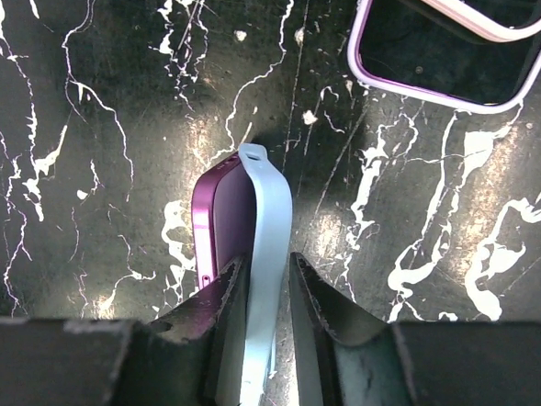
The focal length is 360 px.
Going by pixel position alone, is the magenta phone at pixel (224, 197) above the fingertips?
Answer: yes
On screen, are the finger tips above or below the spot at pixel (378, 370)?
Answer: above
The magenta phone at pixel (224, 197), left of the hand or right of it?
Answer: left
